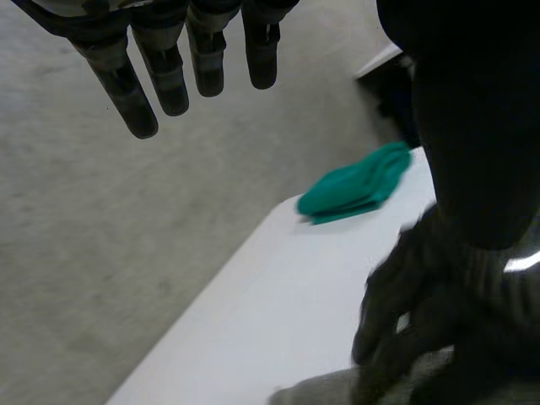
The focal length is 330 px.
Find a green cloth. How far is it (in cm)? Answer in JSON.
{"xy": [355, 189], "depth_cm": 59.7}
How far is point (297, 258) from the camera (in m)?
0.615
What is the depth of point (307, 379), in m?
0.353
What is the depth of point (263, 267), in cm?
67.1
